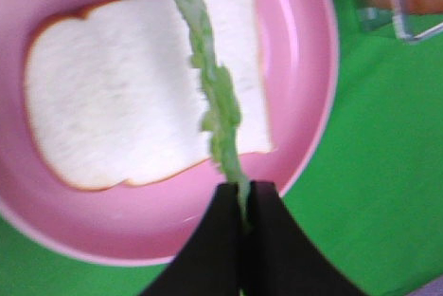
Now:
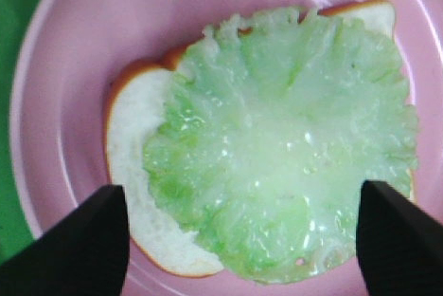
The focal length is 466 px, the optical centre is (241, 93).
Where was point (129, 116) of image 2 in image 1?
[45, 55]
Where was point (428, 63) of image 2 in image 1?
[282, 27]
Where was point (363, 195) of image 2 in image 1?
on the gripper
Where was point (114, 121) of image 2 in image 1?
[33, 59]
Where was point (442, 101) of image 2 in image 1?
[292, 56]
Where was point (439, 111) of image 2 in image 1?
[290, 64]
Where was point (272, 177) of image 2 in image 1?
[162, 107]
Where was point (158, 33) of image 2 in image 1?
out of view
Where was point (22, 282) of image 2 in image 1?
on the gripper
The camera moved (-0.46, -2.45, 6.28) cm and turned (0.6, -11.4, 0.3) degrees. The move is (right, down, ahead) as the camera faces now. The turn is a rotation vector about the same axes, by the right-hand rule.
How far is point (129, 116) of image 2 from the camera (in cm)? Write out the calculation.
In image 1: (45, 55)
Lens distortion: small
Without the rotation = (45, 55) rotated by (-0.6, 11.4, -0.3) degrees = (147, 63)
Shift in y = 63 - 116 = -53 px
Pixels from centre = 63 - 93 = -30 px
Depth = (focal length * move down - pixels from centre * move ahead) / shift = (466 * (-2.45) - (-30) * 6.28) / (-53) = (-1141.7 - (-188.4)) / (-53) = -953.3 / (-53) = 18.0 cm
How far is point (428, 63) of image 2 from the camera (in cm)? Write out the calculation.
In image 1: (282, 27)
Lens distortion: small
Without the rotation = (282, 27) rotated by (-0.6, 11.4, -0.3) degrees = (378, 29)
Shift in x = 378 - 428 = -50 px
Pixels from centre = 378 - 241 = 137 px
Depth = (focal length * move right - pixels from centre * move ahead) / shift = (466 * (-0.46) - 137 * 6.28) / (-50) = (-214.36 - 860.36) / (-50) = -1074.72 / (-50) = 21.5 cm
